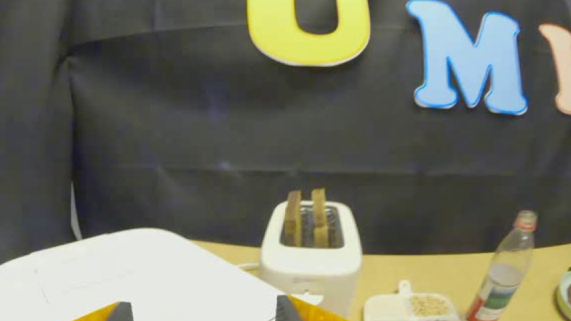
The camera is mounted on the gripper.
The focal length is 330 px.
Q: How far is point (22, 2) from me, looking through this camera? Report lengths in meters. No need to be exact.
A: I'd say 0.42 m.
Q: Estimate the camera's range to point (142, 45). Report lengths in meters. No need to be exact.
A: It's about 0.60 m away.
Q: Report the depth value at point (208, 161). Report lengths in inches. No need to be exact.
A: About 25 in from the camera.
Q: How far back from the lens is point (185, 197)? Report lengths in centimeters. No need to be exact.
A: 65 cm or so.
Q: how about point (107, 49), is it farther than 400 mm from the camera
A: yes
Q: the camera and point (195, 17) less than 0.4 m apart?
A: no
